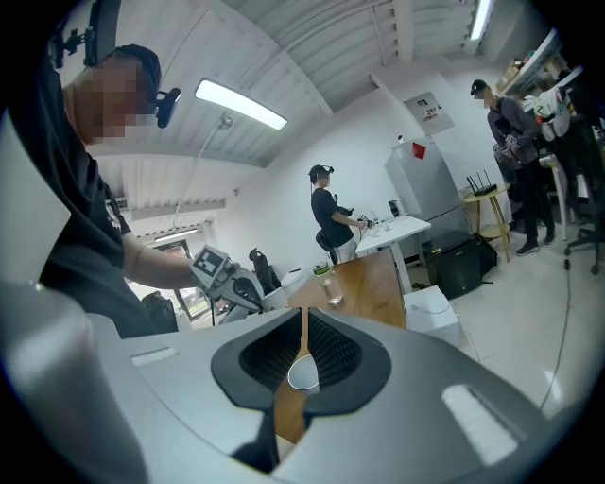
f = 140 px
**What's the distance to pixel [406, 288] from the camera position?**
Roughly 100.7 cm.

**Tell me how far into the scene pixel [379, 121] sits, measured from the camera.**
Somewhere near 163.0 cm.

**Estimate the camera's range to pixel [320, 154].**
The depth is 219.4 cm.

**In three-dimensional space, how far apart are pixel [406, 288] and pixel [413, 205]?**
Straight line: 90.6 cm.

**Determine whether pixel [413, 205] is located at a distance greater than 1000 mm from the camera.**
Yep.

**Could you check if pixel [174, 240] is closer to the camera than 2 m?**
Nope.

